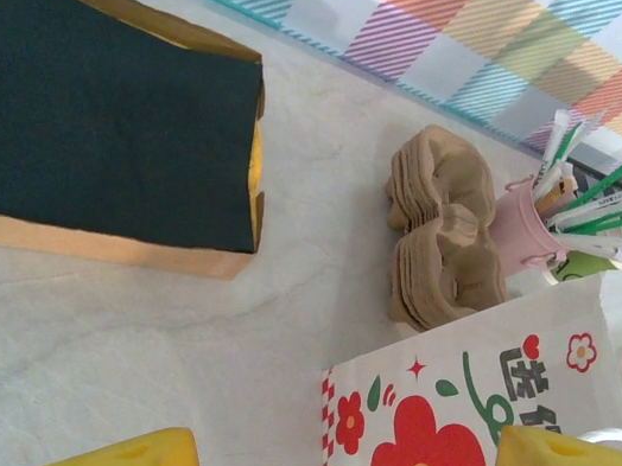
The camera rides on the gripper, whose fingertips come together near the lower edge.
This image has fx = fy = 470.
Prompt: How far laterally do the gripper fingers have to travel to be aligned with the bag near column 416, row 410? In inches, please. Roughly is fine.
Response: Looks like 2 inches right.

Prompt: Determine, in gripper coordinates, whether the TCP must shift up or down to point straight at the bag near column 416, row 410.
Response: Move the gripper down.

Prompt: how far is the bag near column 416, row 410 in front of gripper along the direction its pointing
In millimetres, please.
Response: Roughly 159 millimetres ahead of the tips.

